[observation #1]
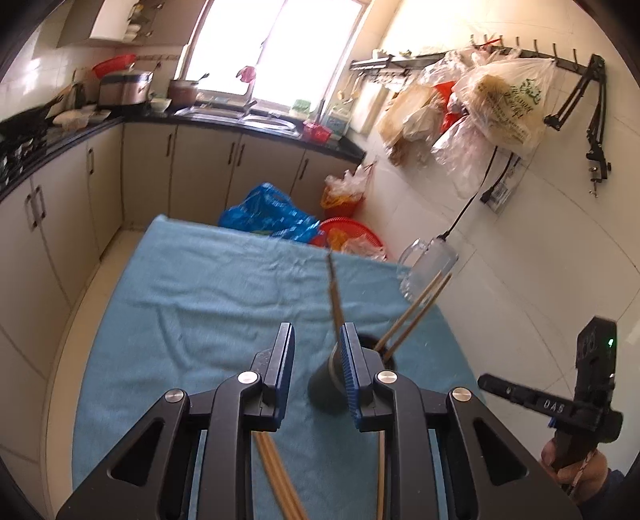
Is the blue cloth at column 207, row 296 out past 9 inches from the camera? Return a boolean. True
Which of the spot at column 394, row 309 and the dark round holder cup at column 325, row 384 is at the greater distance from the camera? spot at column 394, row 309
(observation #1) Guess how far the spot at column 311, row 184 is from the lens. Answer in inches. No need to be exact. 55
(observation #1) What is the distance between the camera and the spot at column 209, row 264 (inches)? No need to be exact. 17
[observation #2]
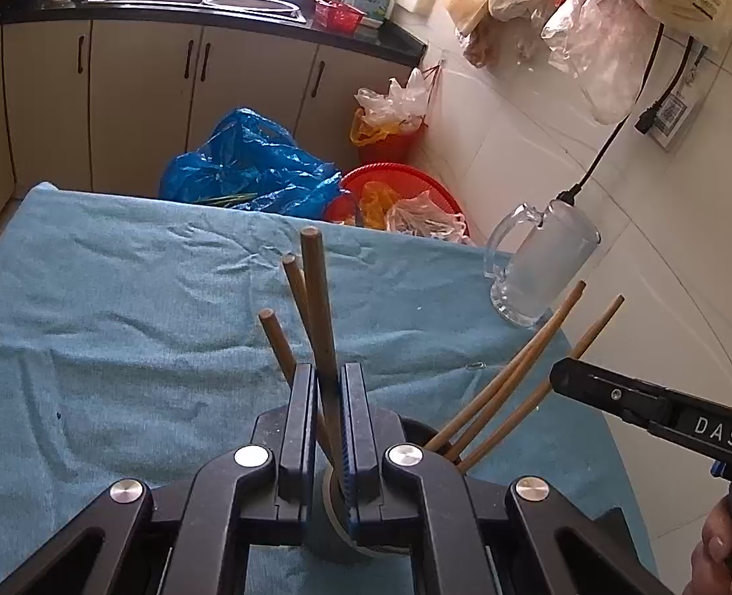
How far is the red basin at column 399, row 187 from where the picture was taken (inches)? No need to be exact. 36
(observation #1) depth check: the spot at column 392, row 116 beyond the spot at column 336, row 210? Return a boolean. False
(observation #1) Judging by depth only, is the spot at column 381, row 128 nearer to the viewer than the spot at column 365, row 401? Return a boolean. False
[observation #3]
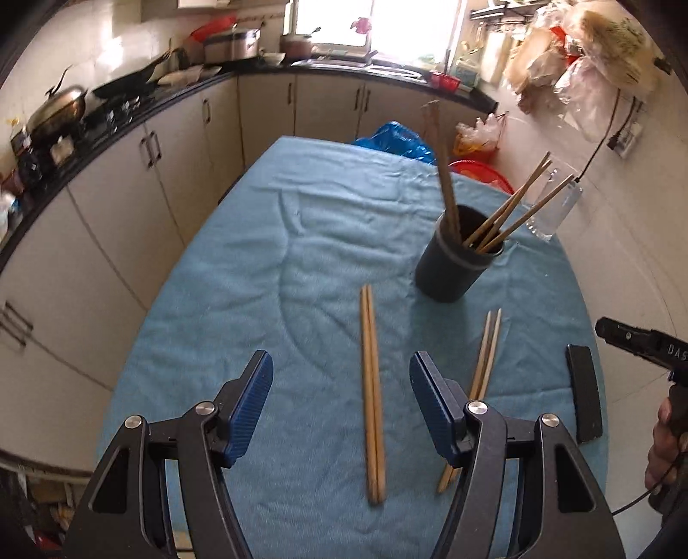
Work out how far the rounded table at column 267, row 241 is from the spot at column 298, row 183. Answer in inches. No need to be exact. 6
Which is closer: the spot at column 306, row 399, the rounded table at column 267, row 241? spot at column 306, row 399
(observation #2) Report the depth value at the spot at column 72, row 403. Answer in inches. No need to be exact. 10
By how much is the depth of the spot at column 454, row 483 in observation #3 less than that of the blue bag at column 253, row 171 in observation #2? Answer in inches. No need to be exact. 22
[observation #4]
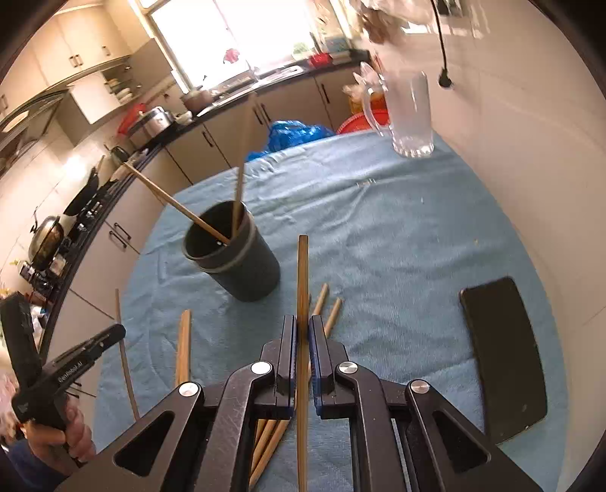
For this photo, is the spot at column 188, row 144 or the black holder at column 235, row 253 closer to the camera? black holder at column 235, row 253
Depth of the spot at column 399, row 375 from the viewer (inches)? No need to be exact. 7
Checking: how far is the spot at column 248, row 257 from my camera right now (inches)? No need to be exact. 9
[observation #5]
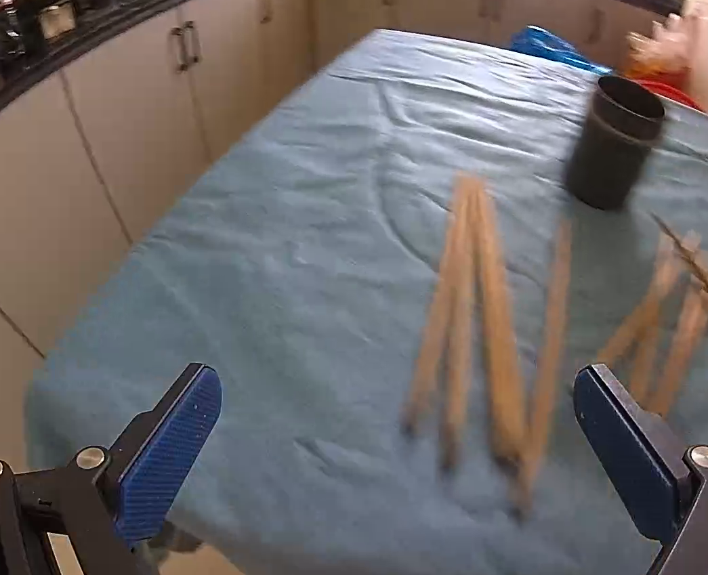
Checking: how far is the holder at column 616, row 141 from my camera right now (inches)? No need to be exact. 10
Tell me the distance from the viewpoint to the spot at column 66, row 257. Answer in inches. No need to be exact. 31
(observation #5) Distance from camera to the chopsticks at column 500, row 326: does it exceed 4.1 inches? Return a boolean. True
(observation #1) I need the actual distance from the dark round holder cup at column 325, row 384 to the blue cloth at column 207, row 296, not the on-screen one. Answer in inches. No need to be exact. 9
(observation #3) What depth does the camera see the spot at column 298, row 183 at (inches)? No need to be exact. 17
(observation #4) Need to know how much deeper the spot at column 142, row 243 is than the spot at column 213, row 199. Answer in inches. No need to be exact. 24
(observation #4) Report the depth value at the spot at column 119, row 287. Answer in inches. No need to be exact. 35
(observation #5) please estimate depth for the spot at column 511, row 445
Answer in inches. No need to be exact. 8
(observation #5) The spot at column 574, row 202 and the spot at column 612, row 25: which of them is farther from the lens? spot at column 612, row 25
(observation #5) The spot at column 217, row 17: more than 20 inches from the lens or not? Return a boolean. True
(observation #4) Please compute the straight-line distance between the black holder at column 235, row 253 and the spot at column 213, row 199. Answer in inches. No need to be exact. 13
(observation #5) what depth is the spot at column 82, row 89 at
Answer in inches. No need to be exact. 27
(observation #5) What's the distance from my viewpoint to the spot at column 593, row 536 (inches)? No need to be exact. 6
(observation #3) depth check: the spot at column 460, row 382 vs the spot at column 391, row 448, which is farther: spot at column 460, row 382
